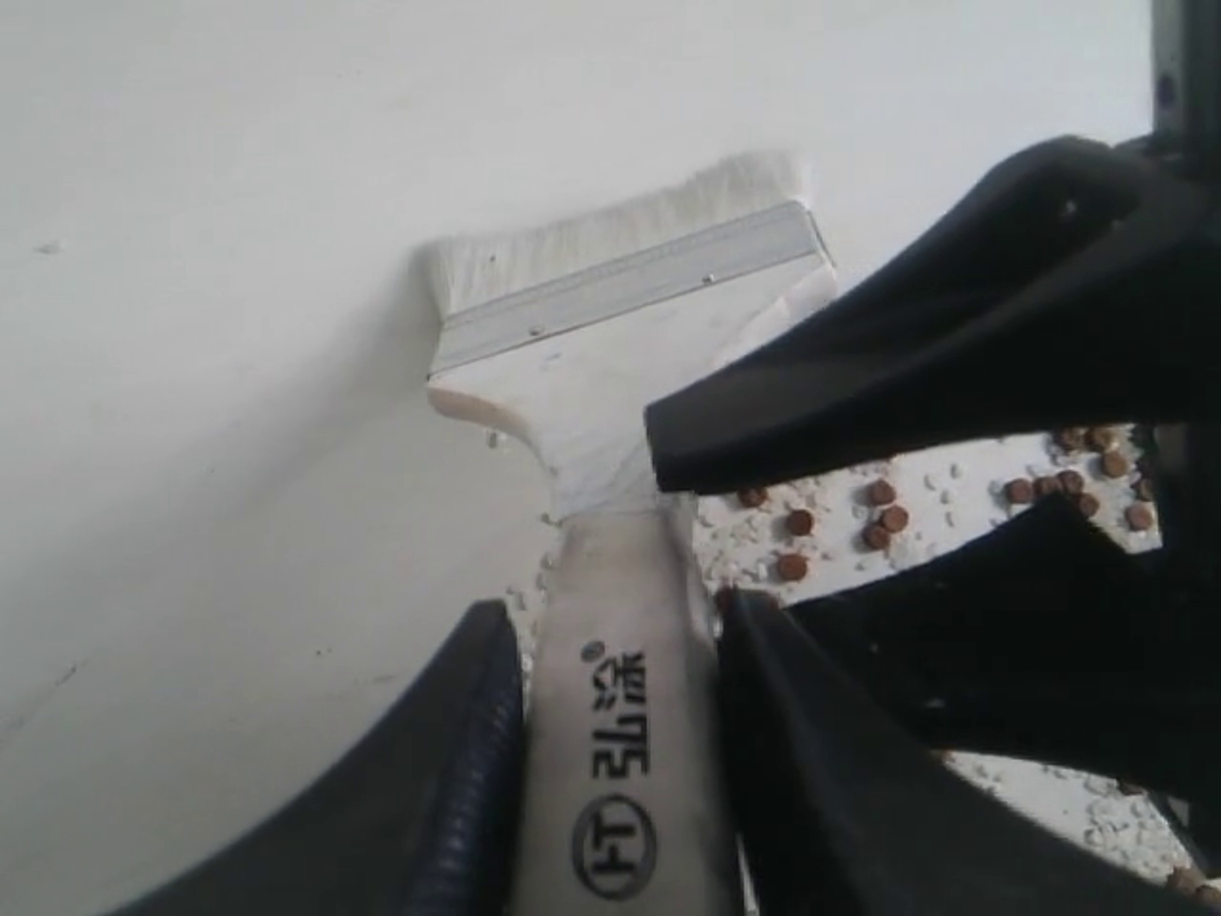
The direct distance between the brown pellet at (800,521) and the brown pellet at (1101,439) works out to 0.100 metres.
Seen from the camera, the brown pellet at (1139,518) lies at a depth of 0.284 metres.
